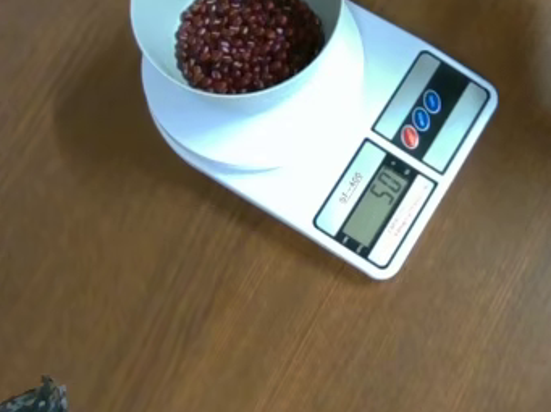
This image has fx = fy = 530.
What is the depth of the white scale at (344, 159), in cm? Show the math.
Actual size: about 15.2 cm
Edges: (249, 201), (366, 11)
Apparent size = sqrt((366 - 249)^2 + (201 - 11)^2) = 223 px
Depth = focal length * actual size / apparent size = 530 * 15.2 / 223 = 36.1 cm
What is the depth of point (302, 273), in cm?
34.8
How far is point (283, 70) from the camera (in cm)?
32.0
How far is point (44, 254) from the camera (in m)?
0.357
